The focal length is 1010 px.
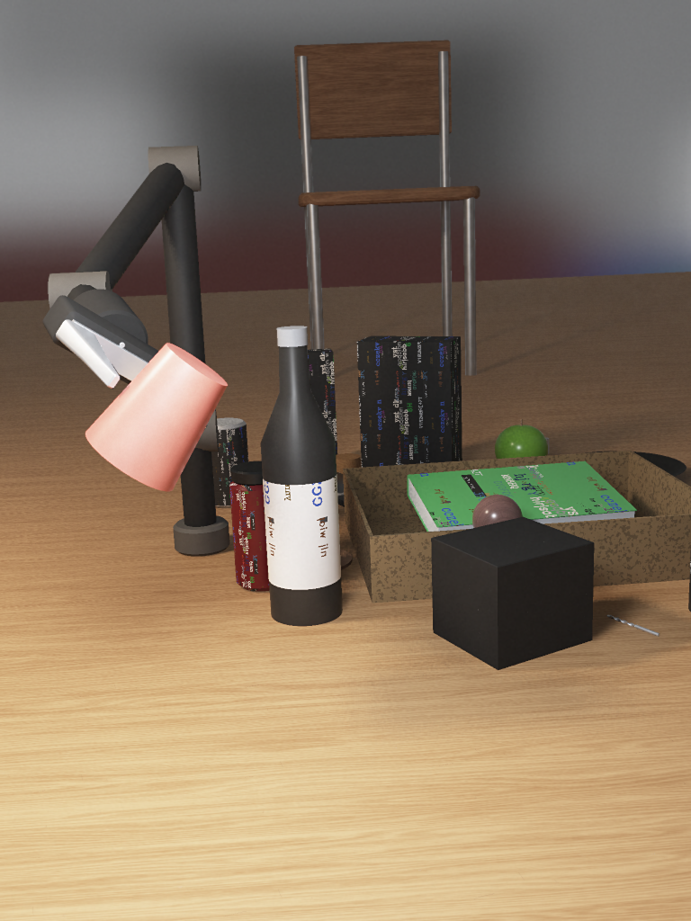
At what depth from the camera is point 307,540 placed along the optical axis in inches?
39.70

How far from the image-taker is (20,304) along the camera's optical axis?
5426mm

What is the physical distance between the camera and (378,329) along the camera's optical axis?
359.3cm

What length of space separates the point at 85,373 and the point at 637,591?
2067mm

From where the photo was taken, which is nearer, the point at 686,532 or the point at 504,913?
the point at 504,913

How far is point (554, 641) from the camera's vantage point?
94.3 cm

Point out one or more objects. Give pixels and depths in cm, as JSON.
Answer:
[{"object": "bottle", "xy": [300, 496], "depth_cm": 99.7}, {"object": "book", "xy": [523, 484], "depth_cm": 126.4}]

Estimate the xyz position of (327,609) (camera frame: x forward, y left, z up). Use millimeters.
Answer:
(1034, 19, -153)

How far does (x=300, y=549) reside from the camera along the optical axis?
1.010m

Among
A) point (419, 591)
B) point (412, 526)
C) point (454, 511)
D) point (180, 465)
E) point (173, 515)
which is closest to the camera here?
point (180, 465)

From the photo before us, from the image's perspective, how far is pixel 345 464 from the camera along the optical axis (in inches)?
63.29

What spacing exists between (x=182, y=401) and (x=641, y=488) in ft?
2.536

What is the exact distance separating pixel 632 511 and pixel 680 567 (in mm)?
101

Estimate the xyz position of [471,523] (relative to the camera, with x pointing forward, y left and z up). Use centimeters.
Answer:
(115.9, -14.6, -7.2)

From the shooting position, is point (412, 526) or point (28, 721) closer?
point (28, 721)

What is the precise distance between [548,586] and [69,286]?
22.22 inches

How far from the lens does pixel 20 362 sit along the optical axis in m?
3.125

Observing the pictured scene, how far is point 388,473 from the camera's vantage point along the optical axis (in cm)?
136.0
